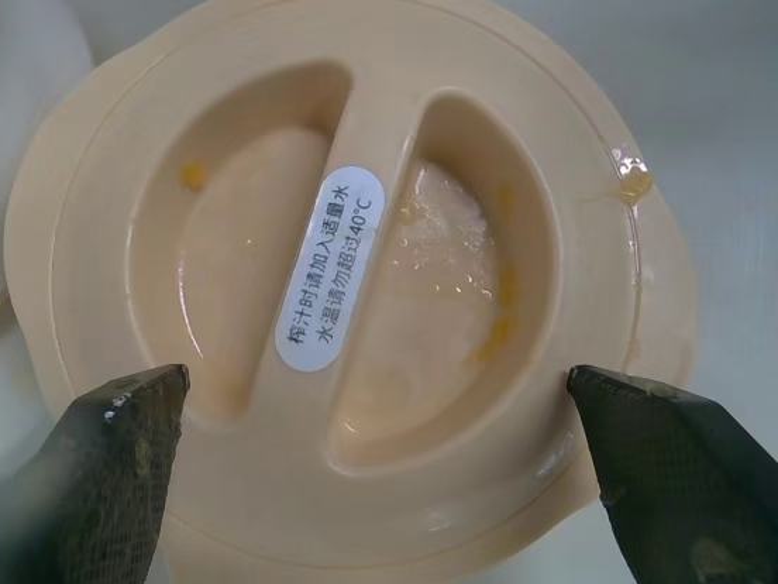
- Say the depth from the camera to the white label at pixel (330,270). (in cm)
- 10.1 centimetres from the camera.
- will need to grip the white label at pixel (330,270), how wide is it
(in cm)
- Around 1.3 centimetres, I'd say.
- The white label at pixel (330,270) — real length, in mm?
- It comes to about 40 millimetres.
